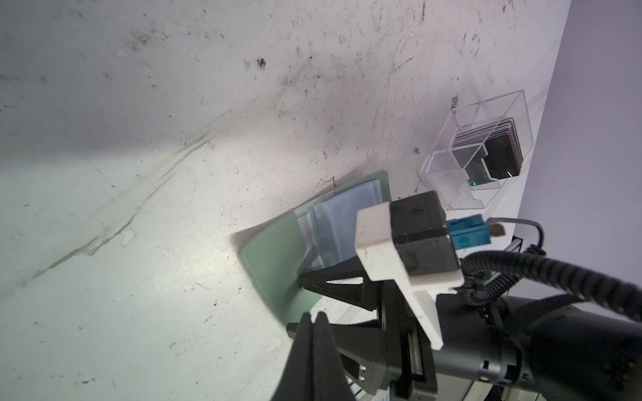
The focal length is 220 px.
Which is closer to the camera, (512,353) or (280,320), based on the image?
(512,353)

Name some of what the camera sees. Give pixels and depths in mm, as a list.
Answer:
- credit cards (502, 156): 269 mm

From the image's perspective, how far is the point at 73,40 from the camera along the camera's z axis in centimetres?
10.7

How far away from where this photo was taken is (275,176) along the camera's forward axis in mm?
176

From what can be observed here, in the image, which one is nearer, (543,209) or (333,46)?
(333,46)

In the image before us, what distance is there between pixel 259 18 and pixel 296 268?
18.3 centimetres

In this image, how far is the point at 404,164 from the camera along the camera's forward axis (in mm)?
252

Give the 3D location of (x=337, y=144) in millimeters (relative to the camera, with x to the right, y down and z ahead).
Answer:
(21, -44, 199)

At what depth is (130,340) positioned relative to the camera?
0.499 feet

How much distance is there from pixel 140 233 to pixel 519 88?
0.510m

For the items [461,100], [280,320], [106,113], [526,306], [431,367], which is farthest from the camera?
[461,100]

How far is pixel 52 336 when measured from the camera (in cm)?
13.1

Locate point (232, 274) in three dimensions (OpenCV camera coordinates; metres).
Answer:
(-0.065, 0.057, 0.178)

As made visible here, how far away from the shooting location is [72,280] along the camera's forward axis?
0.422 ft

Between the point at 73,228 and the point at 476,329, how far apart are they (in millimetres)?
266

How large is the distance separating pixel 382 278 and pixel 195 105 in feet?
0.471

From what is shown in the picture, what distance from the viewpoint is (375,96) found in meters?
0.208

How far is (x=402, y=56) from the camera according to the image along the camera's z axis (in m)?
0.212
